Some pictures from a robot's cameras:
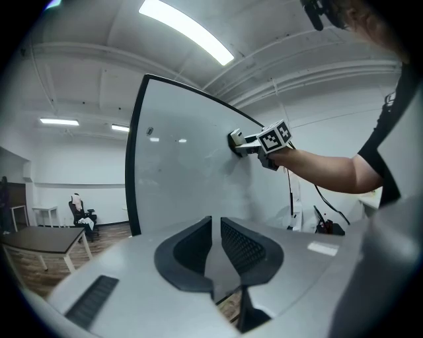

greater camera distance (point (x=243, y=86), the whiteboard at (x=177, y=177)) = Point (x=243, y=86)
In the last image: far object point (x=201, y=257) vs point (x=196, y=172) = Point (x=196, y=172)
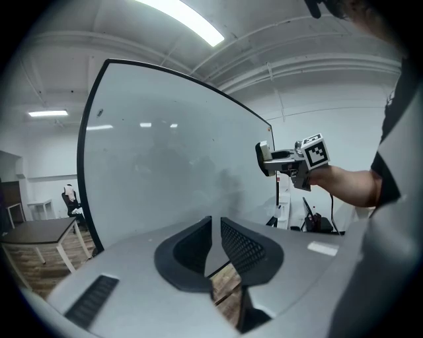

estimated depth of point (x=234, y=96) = 205 cm
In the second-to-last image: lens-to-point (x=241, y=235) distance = 7 cm
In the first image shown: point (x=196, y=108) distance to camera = 32 cm
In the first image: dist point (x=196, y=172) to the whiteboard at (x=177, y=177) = 6 cm
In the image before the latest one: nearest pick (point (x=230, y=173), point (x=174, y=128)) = Point (x=174, y=128)
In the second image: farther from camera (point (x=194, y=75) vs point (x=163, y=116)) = Point (x=194, y=75)
